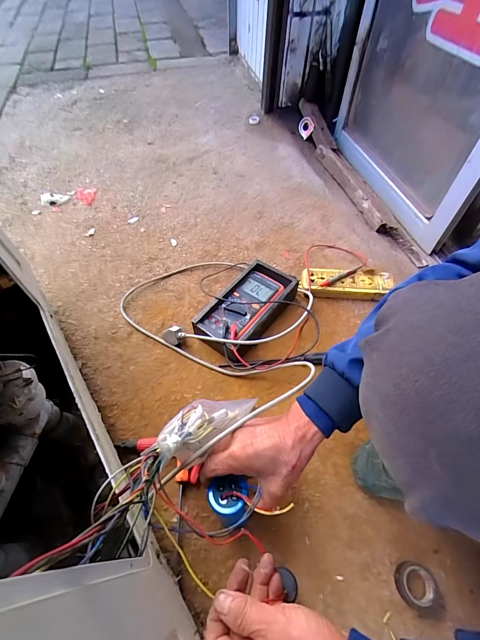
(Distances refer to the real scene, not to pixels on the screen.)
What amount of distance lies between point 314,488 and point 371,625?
0.157 m

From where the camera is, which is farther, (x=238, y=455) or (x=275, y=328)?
(x=275, y=328)

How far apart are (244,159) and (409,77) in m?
0.505

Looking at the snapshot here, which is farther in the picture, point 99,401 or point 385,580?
point 99,401

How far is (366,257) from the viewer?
753mm

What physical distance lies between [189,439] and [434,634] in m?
0.380

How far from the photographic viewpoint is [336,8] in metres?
1.028

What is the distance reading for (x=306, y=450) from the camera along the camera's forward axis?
360mm

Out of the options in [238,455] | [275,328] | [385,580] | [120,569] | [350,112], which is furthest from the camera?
[350,112]

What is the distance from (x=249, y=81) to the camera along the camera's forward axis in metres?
1.698

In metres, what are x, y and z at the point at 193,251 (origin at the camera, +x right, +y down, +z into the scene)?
(-0.111, -0.164, 0.758)

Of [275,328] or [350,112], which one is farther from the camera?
[350,112]

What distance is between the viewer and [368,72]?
1.013m

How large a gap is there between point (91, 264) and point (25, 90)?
150.9 centimetres

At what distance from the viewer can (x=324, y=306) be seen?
0.660m

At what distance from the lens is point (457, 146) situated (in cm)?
76.9

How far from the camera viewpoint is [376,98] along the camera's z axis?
1034 millimetres

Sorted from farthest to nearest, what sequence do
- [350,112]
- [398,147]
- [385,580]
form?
[350,112], [398,147], [385,580]

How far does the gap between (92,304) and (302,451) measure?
51.8 centimetres

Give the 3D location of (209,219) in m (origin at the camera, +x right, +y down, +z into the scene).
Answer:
(-0.081, -0.264, 0.836)

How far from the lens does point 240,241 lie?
78.2 cm

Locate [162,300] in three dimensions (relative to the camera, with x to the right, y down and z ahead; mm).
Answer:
(-163, -42, 668)

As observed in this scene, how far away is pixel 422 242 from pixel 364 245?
0.584 feet
